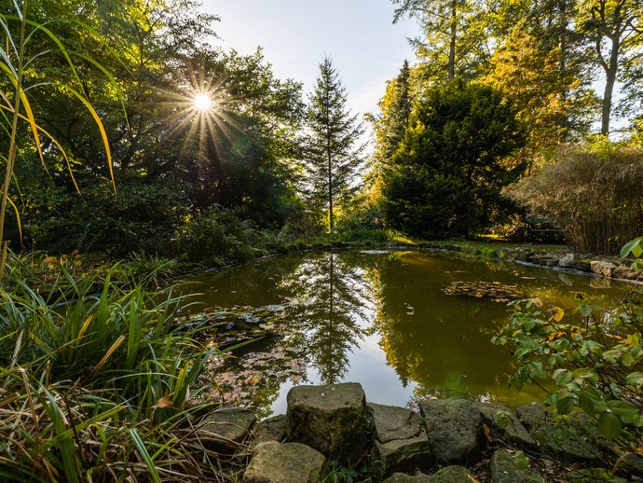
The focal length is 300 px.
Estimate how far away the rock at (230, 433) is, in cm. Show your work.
Edges: (197, 428), (252, 428)
True size ≈ 29.5 cm
Size in the image = 252 − 197 = 55 px
Distance = focal length × true size / size in the image = 300 × 29.5 / 55 = 160.9 cm
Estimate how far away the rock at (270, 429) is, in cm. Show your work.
Edges: (255, 429), (286, 429)
True size ≈ 18.1 cm
Size in the image = 286 − 255 = 31 px
Distance = focal length × true size / size in the image = 300 × 18.1 / 31 = 175.2 cm
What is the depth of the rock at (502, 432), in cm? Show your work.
Edges: (475, 403), (537, 448)
True size ≈ 41.8 cm
Size in the image = √((537 − 475)² + (448 − 403)²) = 77 px
Distance = focal length × true size / size in the image = 300 × 41.8 / 77 = 162.9 cm
